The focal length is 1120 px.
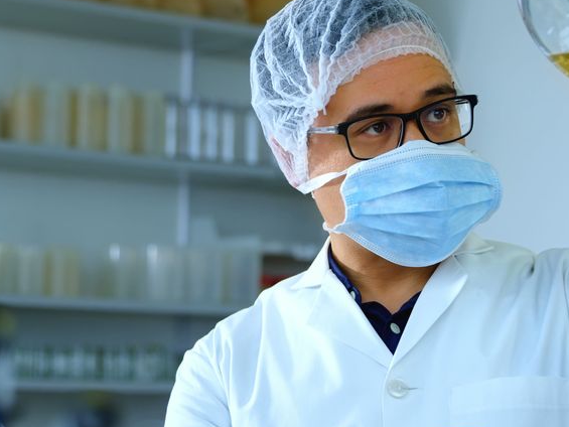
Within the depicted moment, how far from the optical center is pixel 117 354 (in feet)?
11.4

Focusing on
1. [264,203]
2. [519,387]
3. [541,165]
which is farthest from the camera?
[264,203]

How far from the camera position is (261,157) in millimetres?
3790

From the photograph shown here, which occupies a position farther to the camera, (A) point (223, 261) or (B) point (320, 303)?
(A) point (223, 261)

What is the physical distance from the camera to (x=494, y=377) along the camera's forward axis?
1229 mm

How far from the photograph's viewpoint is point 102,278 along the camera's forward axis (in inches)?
140

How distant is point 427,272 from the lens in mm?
1380

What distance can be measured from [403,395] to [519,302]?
0.19 m

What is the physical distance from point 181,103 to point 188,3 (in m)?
0.34

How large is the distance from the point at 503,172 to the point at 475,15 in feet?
1.77

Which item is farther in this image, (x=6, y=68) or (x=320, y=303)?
(x=6, y=68)

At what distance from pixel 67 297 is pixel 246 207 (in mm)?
871

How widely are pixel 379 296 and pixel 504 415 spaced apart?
0.25 meters

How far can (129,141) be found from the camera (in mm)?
3569

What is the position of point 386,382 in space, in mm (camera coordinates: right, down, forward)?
(113, 188, 1237)

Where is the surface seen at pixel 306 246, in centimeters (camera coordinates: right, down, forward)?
(8, 12, 404)

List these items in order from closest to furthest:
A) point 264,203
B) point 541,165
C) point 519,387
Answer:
point 519,387 < point 541,165 < point 264,203

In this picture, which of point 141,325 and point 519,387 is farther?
point 141,325

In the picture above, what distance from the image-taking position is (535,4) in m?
1.01

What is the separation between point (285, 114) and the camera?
1420mm

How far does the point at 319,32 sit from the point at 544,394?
0.52 metres

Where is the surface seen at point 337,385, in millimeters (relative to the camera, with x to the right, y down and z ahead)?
(60, 195, 1263)

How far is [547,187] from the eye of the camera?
3341mm
